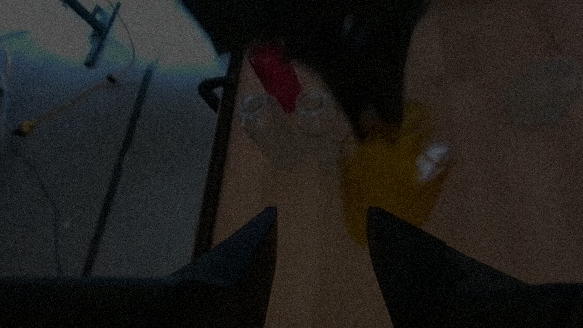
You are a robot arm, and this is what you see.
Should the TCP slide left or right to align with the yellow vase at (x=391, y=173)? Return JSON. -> {"value": "right"}
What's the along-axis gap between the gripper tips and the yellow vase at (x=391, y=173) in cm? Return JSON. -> {"value_cm": 6.2}
